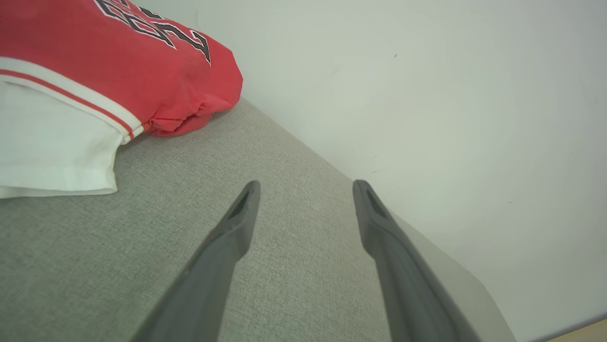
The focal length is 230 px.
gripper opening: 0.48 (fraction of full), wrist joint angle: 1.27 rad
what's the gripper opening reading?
0.48 of full
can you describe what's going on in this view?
the camera looks out past two dark gripper fingers at a grey, fabric-like surface beside a plain pale wall. something red and white with dark lettering lies at the upper left, and a bit of tan shows in the bottom right corner.
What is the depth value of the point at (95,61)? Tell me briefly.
Somewhere near 16.5 centimeters.
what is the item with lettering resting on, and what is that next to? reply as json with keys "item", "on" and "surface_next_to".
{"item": "red and white item with lettering", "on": "grey surface", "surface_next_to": "pale wall"}
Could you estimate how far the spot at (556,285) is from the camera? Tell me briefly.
I'd estimate 83.1 centimeters.
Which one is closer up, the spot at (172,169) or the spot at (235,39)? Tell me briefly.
Closer: the spot at (172,169)
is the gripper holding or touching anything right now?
no, the fingers are apart with nothing between them.
